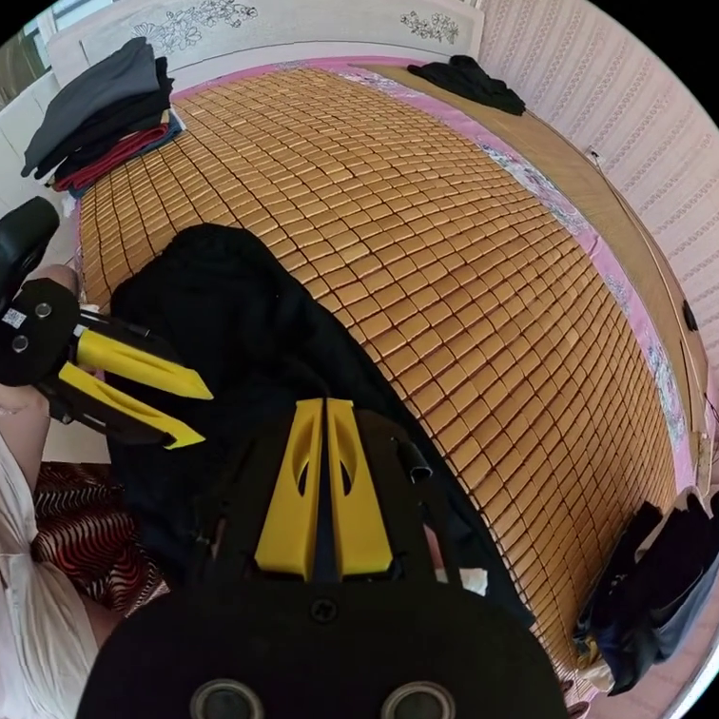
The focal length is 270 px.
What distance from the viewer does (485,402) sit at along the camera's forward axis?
28.2 centimetres

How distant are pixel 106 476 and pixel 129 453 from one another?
37.8 centimetres

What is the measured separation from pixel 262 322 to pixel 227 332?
32 mm

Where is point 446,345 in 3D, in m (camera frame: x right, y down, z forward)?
(0.098, -0.017, 0.297)

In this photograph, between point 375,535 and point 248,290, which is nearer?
point 375,535

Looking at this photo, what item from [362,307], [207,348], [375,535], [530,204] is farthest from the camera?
[530,204]

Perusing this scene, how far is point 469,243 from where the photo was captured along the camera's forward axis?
36.3cm

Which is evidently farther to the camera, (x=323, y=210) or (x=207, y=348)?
(x=323, y=210)

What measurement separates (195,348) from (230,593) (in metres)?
0.211

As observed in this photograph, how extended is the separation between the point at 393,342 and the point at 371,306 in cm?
4.7

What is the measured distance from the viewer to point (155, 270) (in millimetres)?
209

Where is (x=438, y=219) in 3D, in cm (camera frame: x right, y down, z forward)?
(12.0, -21.0, 36.9)

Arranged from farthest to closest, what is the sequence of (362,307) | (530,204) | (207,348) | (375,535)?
(530,204) → (362,307) → (207,348) → (375,535)

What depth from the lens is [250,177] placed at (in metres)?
0.340

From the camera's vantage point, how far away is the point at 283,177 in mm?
348

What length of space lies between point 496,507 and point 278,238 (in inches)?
15.46

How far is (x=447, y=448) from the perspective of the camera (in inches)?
9.95

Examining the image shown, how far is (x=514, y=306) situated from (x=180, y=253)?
40.6 centimetres

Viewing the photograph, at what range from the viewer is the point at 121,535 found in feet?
0.826

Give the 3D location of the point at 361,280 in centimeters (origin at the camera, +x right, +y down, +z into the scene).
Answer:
(0.4, -9.1, 30.4)

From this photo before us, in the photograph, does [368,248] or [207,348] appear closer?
[207,348]

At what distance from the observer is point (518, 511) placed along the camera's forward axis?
241mm

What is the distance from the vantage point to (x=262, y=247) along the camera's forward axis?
9.60 inches
